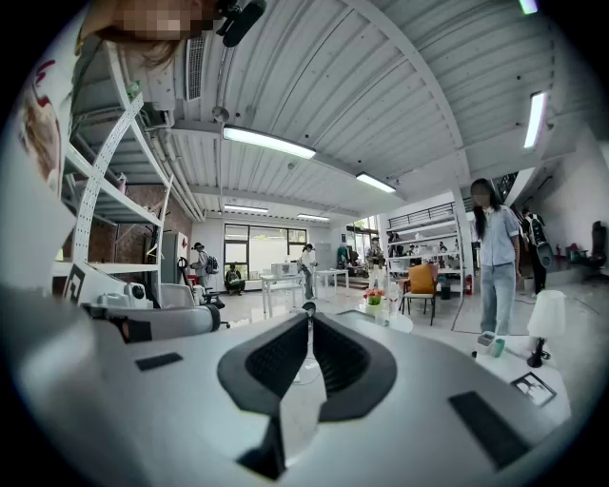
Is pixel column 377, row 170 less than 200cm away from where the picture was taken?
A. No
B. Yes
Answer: A
